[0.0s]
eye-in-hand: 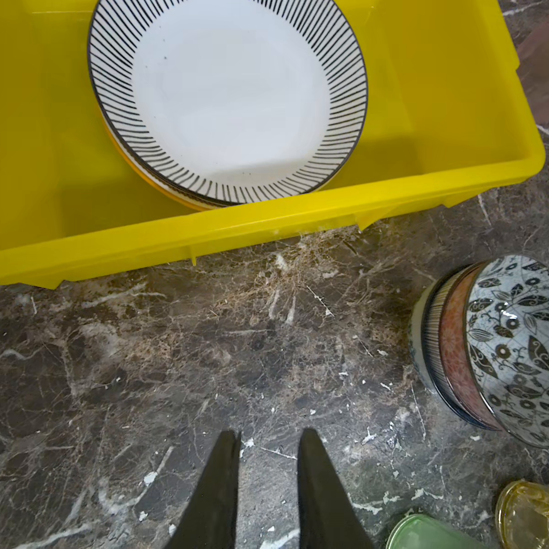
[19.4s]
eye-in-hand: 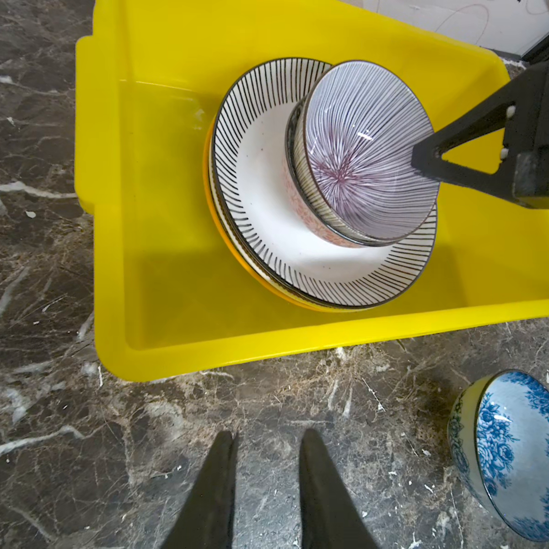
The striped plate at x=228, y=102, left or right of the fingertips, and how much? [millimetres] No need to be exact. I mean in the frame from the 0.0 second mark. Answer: Looks like 29 mm to the left.
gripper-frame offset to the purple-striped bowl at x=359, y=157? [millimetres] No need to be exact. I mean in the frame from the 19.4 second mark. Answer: Should be 76 mm to the right, 54 mm up and 197 mm forward.
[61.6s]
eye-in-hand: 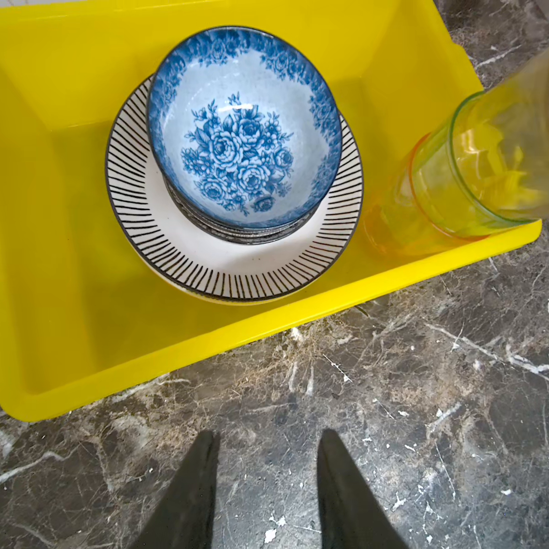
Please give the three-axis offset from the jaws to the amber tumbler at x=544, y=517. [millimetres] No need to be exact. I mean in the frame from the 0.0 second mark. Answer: Head 218 mm to the right, 180 mm down and 71 mm forward.
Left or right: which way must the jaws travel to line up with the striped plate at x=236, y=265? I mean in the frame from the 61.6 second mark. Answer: Left, I think.
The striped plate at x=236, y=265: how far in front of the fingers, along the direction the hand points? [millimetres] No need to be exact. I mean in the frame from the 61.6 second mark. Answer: About 166 mm along the axis.
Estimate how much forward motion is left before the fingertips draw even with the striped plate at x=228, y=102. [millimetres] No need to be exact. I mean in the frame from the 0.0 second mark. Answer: 224 mm in the pointing direction.
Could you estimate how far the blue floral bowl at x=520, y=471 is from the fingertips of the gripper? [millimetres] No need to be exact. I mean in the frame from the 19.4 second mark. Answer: My estimate: 327 mm.
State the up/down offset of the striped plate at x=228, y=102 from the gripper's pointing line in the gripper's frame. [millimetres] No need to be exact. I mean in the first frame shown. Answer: Just 92 mm up.
